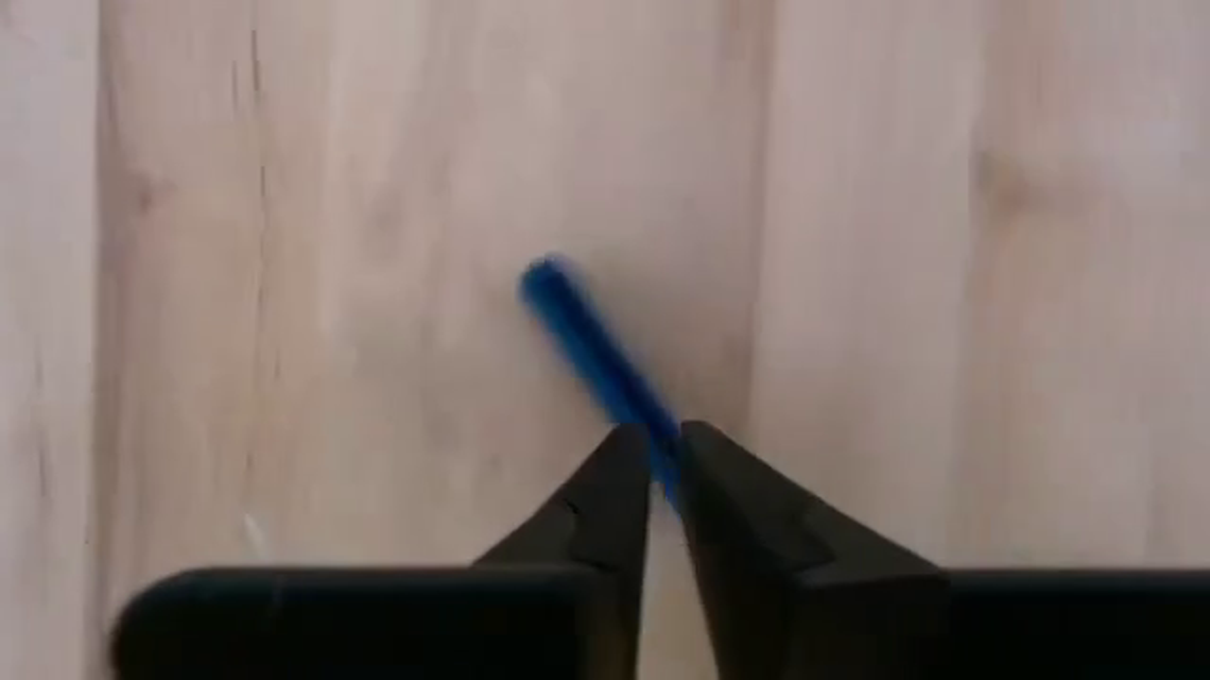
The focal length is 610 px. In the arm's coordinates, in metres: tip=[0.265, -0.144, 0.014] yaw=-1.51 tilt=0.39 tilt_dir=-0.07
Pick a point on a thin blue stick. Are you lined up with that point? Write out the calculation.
Thin blue stick: at (590, 344)
Where the gripper would land: (651, 438)
Gap right in the image ≈ -0.013 m
Gap up in the image ≈ 0.020 m
Image right, in the arm's axes = (cos(yaw), sin(yaw)) = (cos(-1.51), sin(-1.51)) = (0.061, -0.998)
Image up, in the arm's axes = (-sin(yaw), cos(yaw)) = (0.998, 0.061)
Move = gap right × image right + gap up × image up = -0.013 × (0.061, -0.998) + 0.020 × (0.998, 0.061) = (0.019, 0.014) m
Goal = tip + move = (0.265, -0.144) + (0.019, 0.014) = (0.284, -0.130) m
Distance to move = √(0.019² + 0.014²) = 0.024 m
Lined up (within 0.02 m)? 0.024 ≥ 0.02, so no
